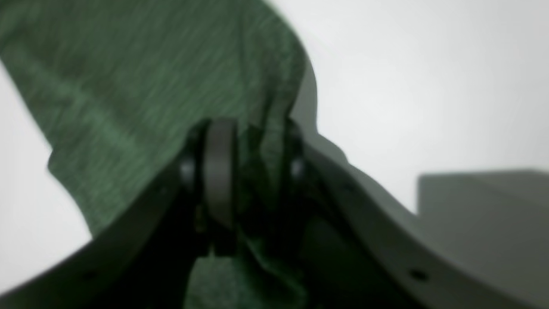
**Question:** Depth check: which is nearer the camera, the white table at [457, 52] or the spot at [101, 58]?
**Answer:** The nearer one is the white table at [457, 52].

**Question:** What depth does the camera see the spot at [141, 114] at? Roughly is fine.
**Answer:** Close to 16cm.

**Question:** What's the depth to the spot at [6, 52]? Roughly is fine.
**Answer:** Roughly 19cm.

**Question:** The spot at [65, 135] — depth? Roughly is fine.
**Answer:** It's roughly 17cm from the lens.

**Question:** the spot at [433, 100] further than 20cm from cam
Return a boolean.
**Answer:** false

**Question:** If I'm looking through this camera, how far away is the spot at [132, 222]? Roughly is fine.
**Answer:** Maybe 7cm.

